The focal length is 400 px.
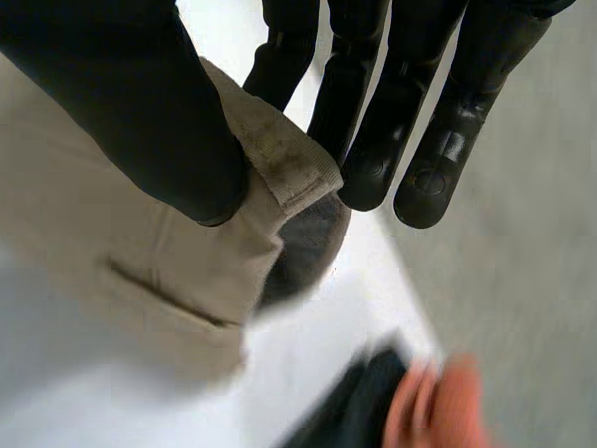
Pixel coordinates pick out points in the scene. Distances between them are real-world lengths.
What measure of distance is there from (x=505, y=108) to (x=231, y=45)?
39.5 centimetres

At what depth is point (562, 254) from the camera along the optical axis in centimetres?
55.5

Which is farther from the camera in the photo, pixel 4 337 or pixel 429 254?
pixel 429 254

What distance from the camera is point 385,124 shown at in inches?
4.79

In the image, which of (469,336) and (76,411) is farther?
(469,336)

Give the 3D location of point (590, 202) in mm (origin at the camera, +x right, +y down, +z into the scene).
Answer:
(398, -29, 530)

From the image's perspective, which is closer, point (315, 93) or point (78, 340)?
point (78, 340)

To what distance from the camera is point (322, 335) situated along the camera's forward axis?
379mm

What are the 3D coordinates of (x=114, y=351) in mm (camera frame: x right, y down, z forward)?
(-101, 70, 216)

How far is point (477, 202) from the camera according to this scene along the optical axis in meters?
0.60

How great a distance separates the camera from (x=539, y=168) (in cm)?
55.3

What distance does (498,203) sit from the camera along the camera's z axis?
586mm

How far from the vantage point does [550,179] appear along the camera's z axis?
1.799ft

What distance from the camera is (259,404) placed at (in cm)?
28.3

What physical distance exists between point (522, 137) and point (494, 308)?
0.857 feet

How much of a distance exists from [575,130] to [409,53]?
1.770 ft

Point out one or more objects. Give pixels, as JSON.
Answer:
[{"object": "waistband", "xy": [282, 160]}]

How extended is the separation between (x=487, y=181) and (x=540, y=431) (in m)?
0.39
